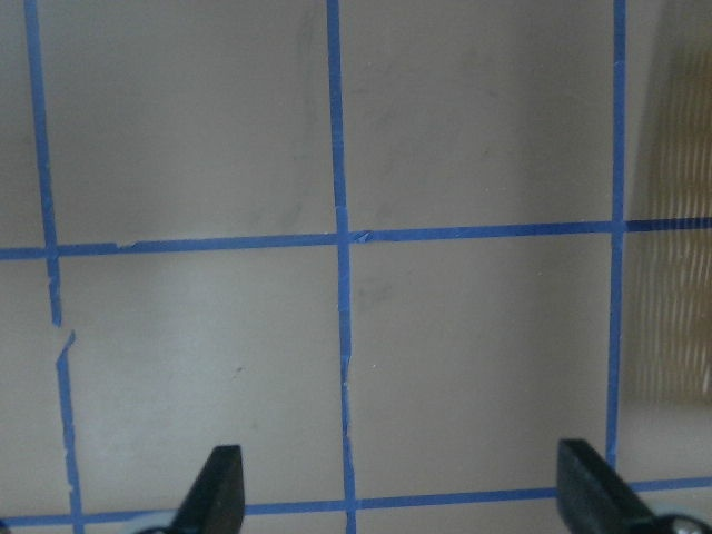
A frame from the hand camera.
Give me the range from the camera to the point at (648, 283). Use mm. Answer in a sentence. In camera coordinates, the point at (648, 283) has a depth of 454mm.
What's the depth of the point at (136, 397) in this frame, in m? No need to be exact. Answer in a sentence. Looking through the camera, the point at (136, 397) is about 0.45m away.
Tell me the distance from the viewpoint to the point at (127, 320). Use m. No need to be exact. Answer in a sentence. The point at (127, 320) sits 0.44m from the camera.
